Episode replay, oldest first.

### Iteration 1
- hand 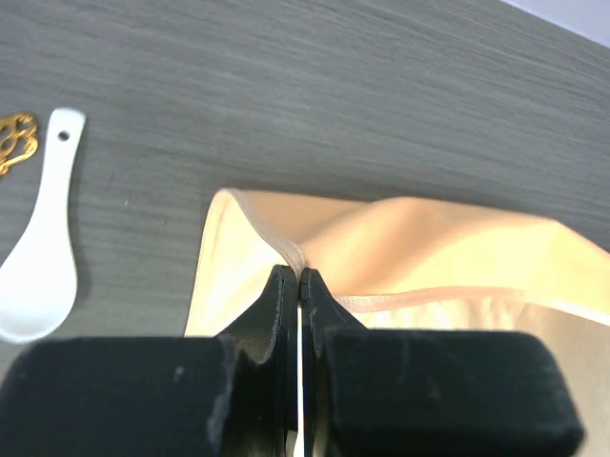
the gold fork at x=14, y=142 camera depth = 22.3 centimetres

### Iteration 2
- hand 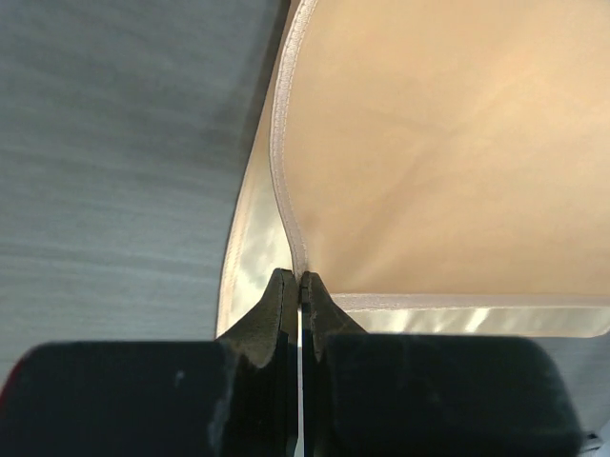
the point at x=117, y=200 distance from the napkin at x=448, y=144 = 17.2 centimetres

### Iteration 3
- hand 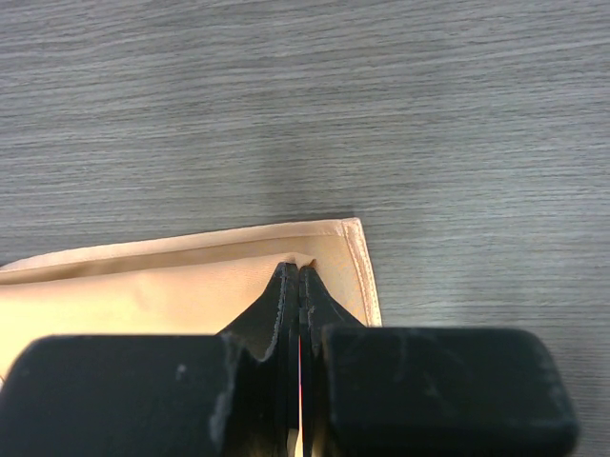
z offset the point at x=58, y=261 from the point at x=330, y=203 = 3.1 centimetres
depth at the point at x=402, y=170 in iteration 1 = 29.7 centimetres
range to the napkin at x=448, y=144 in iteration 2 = 20.4 centimetres
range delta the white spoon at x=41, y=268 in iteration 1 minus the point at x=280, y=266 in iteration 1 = 7.8 centimetres
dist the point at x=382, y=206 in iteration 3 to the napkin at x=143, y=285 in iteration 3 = 14.0 centimetres
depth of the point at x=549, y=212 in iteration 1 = 34.2 centimetres
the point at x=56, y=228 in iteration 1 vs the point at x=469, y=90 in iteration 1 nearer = the point at x=56, y=228 in iteration 1
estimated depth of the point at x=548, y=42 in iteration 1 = 33.0 centimetres
